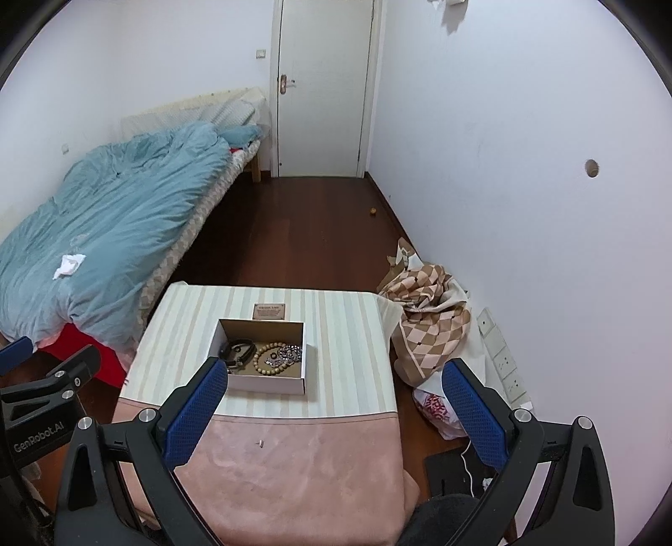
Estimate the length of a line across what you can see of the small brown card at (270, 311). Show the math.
Real span ≈ 7.6 cm
Opposite edges: (253, 311), (285, 311)
Span in the image = 285 - 253 = 32 px
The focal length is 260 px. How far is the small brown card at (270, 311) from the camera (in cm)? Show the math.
Depth = focal length × real span / span in the image = 260 × 7.6 / 32 = 61.8 cm
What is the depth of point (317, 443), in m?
0.380
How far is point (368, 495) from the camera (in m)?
0.313
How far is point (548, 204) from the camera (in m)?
0.500
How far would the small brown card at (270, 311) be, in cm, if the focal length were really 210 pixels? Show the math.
Depth = focal length × real span / span in the image = 210 × 7.6 / 32 = 49.9 cm
